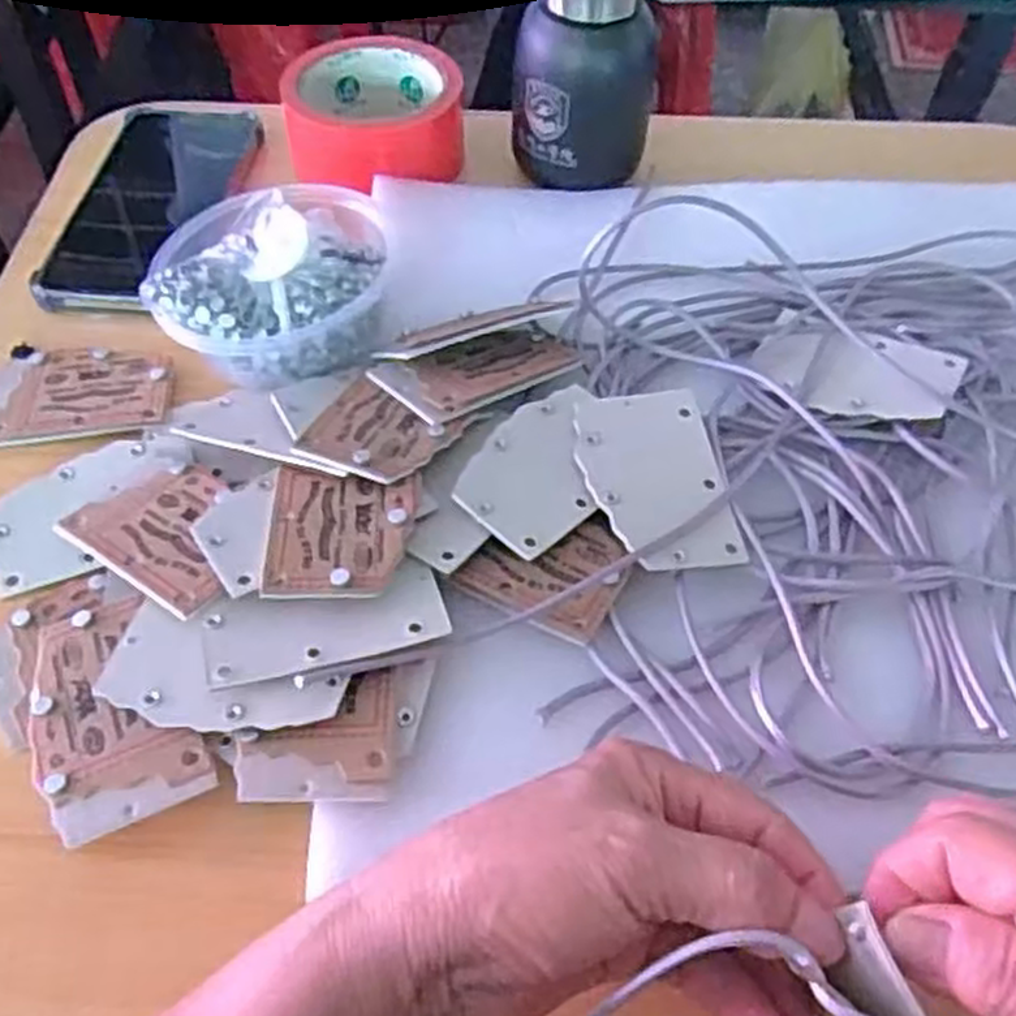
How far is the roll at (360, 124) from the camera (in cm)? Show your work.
Edge pixels: (282, 112), (462, 112)
Real size ≈ 10.0 cm
Size in the image = 462 − 282 = 180 px
Focal length ≈ 990 px
Distance from the camera = focal length × real size ÷ size in the image = 990 × 10.0 ÷ 180 = 55.0 cm
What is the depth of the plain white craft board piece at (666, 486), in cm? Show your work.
Edge pixels: (626, 395), (685, 569)
Real size ≈ 7.3 cm
Size in the image = √((685 − 626)² + (569 − 395)²) = 184 px
Distance from the camera = focal length × real size ÷ size in the image = 990 × 7.3 ÷ 184 = 39.3 cm
